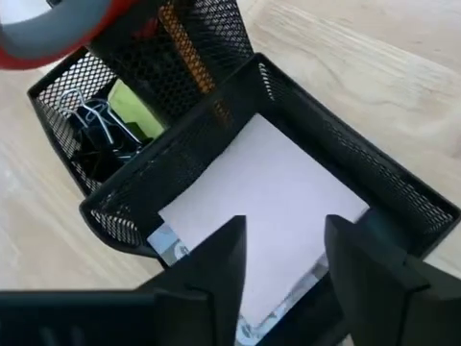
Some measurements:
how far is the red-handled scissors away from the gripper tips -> Around 3.4 in.
